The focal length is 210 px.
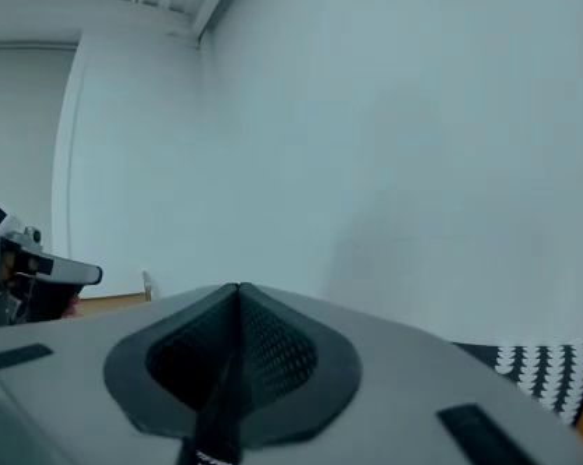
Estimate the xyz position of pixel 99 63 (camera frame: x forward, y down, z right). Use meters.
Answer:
(0.709, -1.042, -1.191)

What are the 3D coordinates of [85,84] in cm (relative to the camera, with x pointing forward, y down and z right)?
(68.4, -85.2, -122.0)

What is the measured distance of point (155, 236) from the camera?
110.3 centimetres

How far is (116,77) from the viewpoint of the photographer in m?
0.810

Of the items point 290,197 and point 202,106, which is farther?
point 202,106

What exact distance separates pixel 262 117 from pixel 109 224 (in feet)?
3.360

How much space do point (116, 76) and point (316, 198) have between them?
4.785 feet

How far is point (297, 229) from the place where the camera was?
89.6cm

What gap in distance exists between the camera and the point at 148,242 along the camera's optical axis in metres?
1.075

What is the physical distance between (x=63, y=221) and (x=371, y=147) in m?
1.456

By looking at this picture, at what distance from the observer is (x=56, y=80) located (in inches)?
23.79

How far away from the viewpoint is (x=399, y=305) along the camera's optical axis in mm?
636

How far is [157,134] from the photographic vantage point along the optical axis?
105.5 centimetres

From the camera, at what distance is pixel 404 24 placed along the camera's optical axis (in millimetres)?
422

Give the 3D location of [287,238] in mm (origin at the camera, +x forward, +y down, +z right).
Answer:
(939, 25, -17)

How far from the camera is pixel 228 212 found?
121.1cm

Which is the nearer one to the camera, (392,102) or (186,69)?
(392,102)

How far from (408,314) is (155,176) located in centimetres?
137.1

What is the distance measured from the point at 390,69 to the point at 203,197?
122.7 centimetres

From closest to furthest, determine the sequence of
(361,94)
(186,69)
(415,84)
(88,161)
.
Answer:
(415,84) → (361,94) → (88,161) → (186,69)

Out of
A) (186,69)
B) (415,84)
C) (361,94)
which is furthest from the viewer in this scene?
(186,69)

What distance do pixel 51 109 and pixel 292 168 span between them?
1.567 meters

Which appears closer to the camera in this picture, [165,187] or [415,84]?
[415,84]
